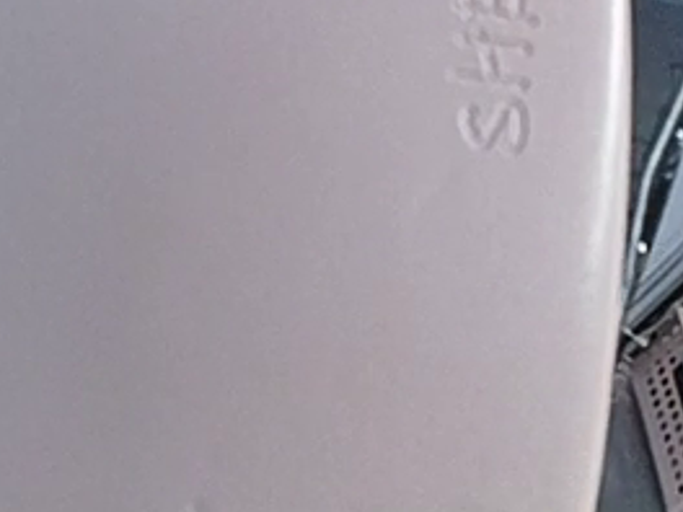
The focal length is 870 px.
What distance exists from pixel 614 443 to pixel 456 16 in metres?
0.718

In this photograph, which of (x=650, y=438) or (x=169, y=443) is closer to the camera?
(x=169, y=443)

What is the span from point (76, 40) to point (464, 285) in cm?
3.5

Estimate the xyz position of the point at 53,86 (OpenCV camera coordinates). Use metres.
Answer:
(-0.021, -0.013, 0.061)

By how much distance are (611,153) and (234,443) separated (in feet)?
0.127

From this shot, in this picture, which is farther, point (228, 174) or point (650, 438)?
point (650, 438)

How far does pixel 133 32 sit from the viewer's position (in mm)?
62

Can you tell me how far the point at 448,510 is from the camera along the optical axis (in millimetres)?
71

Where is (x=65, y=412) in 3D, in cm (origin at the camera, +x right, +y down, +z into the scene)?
(-2.1, 1.2, 6.4)

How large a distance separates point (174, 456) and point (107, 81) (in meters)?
0.029

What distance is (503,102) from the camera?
68 millimetres

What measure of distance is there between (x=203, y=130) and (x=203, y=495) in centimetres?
2.8

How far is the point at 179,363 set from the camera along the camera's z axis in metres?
0.065

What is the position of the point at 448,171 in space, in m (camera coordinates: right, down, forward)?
(0.008, -0.006, 0.068)

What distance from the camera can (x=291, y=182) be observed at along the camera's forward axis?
0.065 m

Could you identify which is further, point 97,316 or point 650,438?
point 650,438

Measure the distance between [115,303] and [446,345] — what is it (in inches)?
1.03

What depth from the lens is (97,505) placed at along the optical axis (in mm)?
65

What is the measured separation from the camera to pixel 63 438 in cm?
6.4

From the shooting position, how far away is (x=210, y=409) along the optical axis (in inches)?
2.60

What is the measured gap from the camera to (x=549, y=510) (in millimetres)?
72
